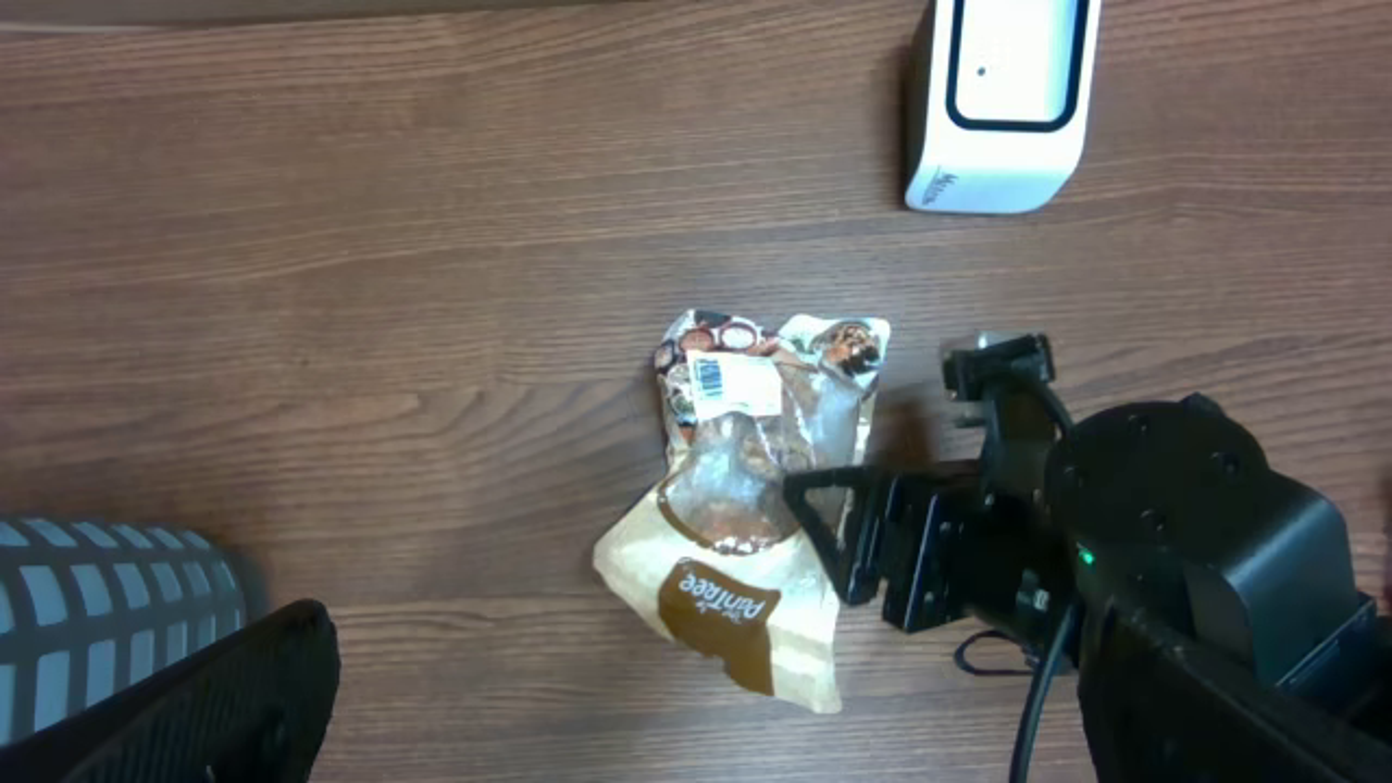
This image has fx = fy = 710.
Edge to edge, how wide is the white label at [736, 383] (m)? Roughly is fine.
Around 0.03 m

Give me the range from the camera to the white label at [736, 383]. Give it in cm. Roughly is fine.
Around 39 cm

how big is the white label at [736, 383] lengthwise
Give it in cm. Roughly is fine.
Around 5 cm

